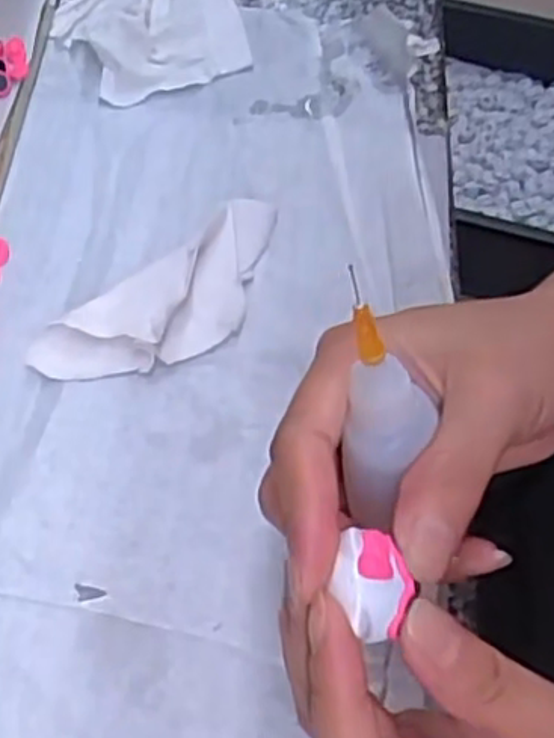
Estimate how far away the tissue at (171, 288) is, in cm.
35.1
